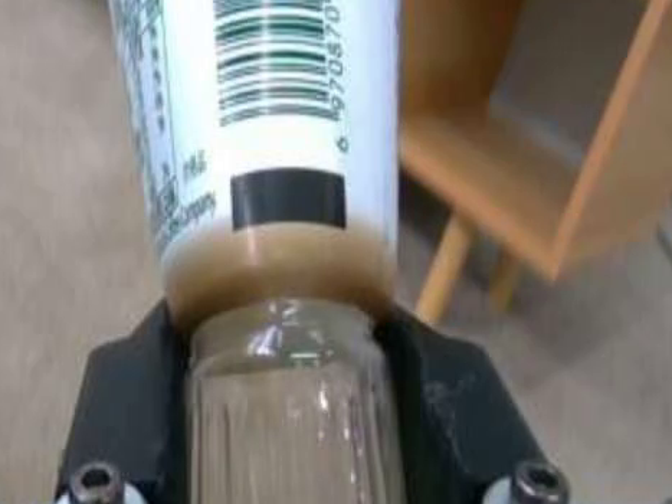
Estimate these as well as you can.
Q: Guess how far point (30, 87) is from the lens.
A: About 106.3 cm
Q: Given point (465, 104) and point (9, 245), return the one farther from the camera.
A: Point (465, 104)
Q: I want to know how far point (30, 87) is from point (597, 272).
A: About 93.3 cm
